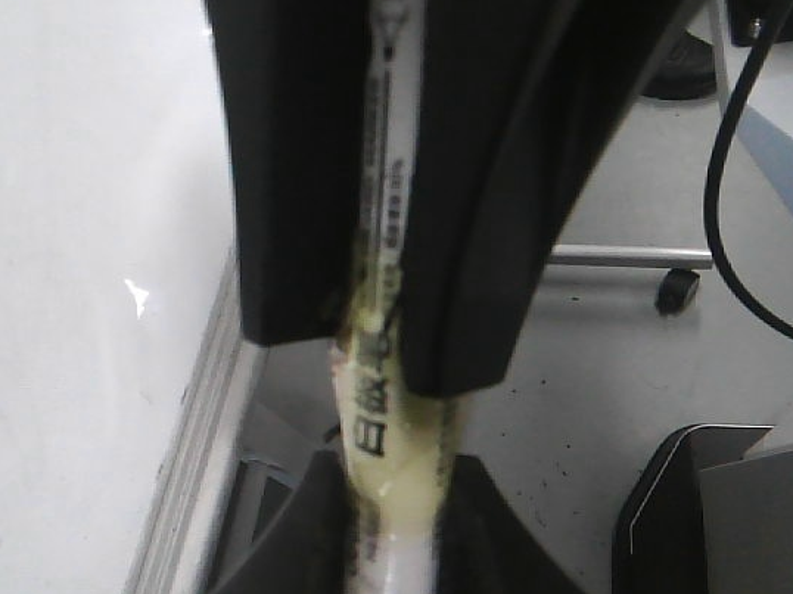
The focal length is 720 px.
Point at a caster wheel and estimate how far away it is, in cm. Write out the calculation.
Position in the image: (677, 289)
Edge pixels: (669, 314), (684, 271)
Span in pixels = √((684 − 669)² + (314 − 271)²) = 46 px
Physical span ≈ 6.1 cm
Depth = focal length × physical span ÷ span in pixels = 720 × 6.1 ÷ 46 = 95.5 cm
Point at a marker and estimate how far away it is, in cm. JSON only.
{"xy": [379, 420], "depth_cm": 9.0}
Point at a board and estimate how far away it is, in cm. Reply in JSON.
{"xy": [44, 271], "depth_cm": 19.6}
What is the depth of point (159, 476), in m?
0.197
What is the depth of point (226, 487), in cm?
20.3
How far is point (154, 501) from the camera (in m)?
0.194
